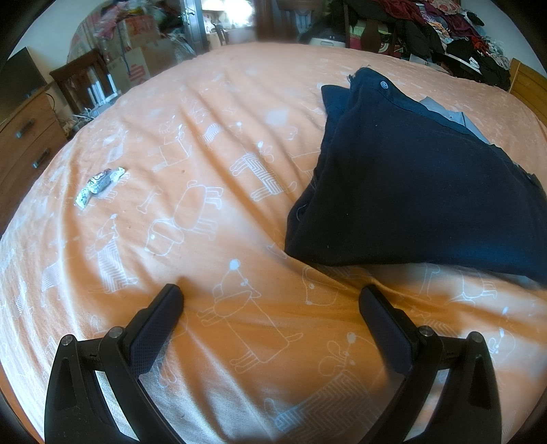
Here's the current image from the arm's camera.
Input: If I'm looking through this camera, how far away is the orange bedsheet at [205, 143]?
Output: about 19.3 cm
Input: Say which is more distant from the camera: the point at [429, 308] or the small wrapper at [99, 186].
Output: the small wrapper at [99, 186]
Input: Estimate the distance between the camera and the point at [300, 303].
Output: about 10.4 cm
